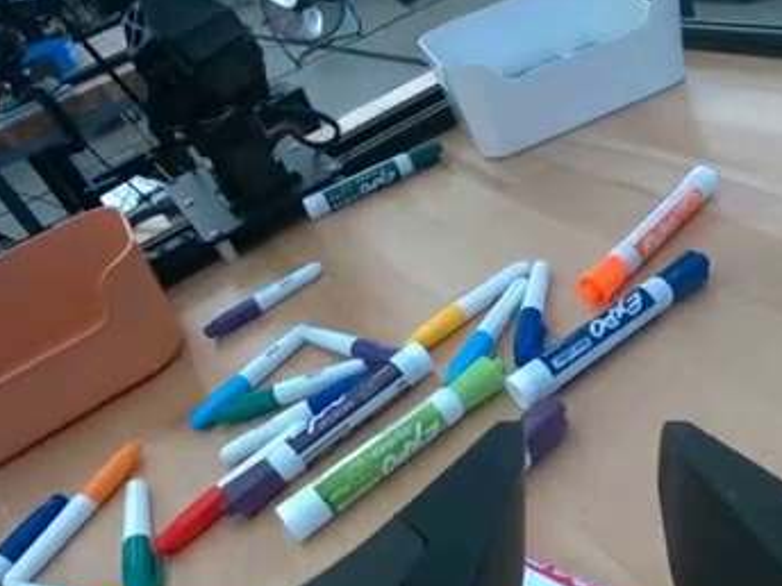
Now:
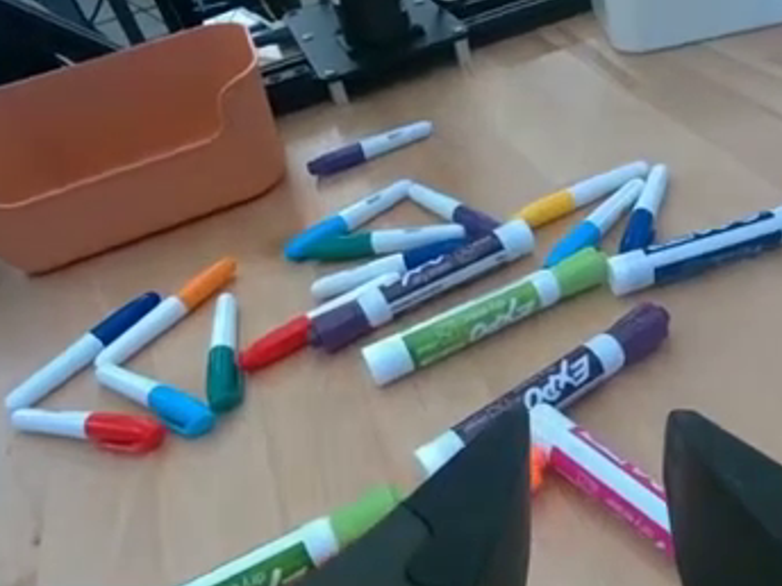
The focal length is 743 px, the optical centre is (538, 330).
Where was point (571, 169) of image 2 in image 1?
[459, 281]
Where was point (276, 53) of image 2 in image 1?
[163, 222]
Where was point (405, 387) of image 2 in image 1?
[326, 536]
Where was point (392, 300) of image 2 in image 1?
[301, 451]
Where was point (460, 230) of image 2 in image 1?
[360, 364]
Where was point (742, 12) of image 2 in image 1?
[591, 102]
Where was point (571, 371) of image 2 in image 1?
hidden
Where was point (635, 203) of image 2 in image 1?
[521, 303]
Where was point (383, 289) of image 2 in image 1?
[290, 441]
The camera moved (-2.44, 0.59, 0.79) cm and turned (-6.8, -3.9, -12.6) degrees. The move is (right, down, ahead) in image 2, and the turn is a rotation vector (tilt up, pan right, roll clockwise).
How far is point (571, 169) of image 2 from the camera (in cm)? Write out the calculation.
Match in image 1: (459, 281)
Lens distortion: small
Without the rotation = (459, 281) rotated by (6.8, 3.9, 12.6) degrees = (531, 182)
Disparity in x = 531 − 571 = -40 px
Pixels from centre = 531 − 538 = -7 px
Depth = (focal length × move right − pixels from centre × move ahead) / disparity = (743 × (-2.44) − (-7) × 0.79) / (-40) = (-1812.92 − (-5.53)) / (-40) = -1807.39 / (-40) = 45.2 cm
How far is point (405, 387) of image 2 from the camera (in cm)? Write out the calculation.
Match in image 1: (326, 536)
Lens distortion: small
Without the rotation = (326, 536) rotated by (6.8, 3.9, 12.6) degrees = (355, 398)
Disparity in x = 355 − 405 = -50 px
Pixels from centre = 355 − 538 = -183 px
Depth = (focal length × move right − pixels from centre × move ahead) / disparity = (743 × (-2.44) − (-183) × 0.79) / (-50) = (-1812.92 − (-144.57)) / (-50) = -1668.35 / (-50) = 33.4 cm
